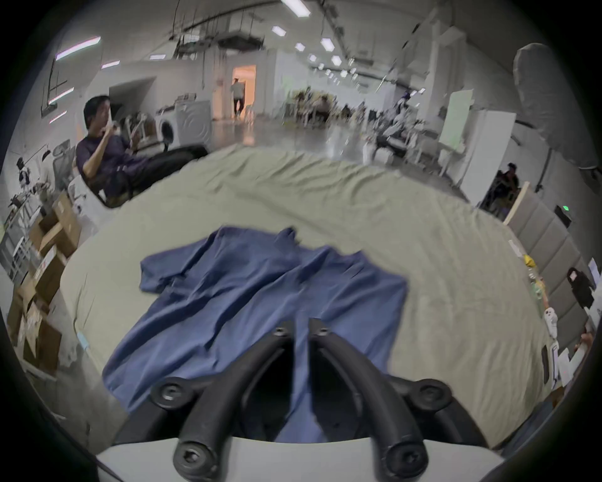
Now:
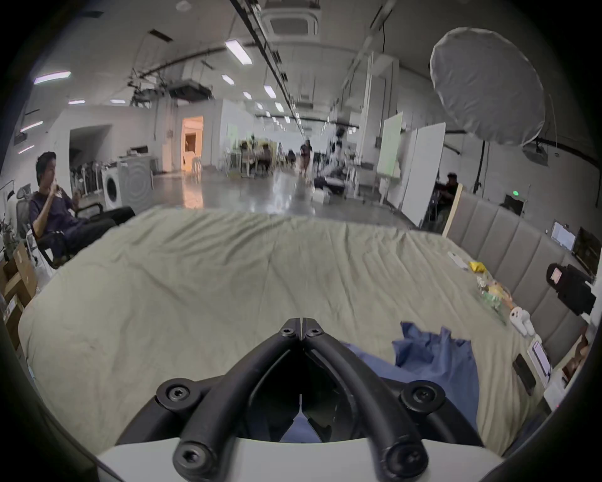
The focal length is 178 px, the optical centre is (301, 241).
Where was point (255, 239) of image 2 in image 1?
[377, 185]
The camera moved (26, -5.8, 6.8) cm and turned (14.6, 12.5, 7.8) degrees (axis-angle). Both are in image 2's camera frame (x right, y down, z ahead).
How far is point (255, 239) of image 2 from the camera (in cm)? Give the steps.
In image 1: (377, 185)
Lens distortion: too large to triangulate
Estimated depth ≈ 56.8 cm
